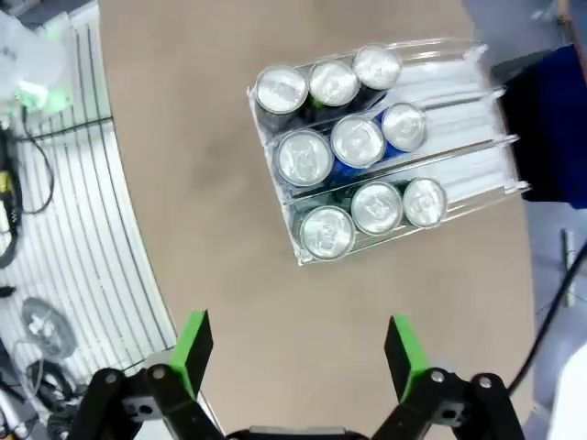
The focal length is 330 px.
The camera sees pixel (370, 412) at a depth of 0.474 m.
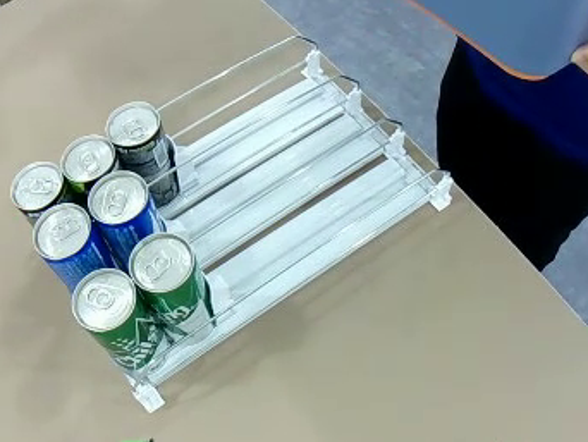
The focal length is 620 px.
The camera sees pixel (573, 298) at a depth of 1.523 m.
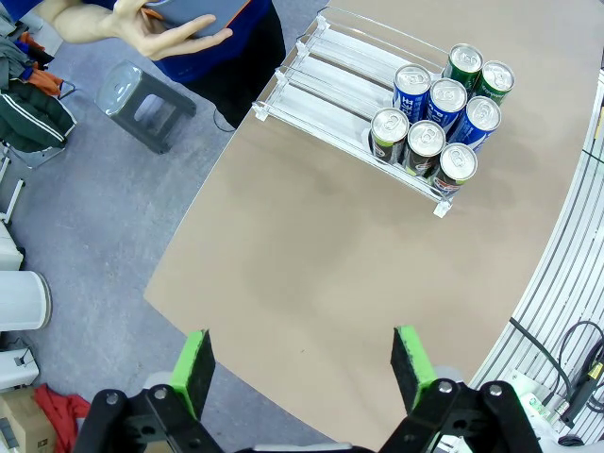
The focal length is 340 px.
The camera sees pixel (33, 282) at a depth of 1.623 m.
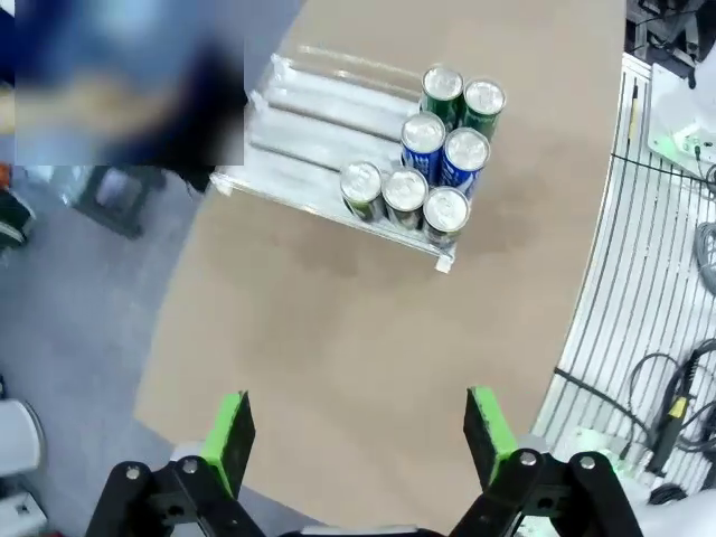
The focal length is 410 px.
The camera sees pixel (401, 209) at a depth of 0.447 m.
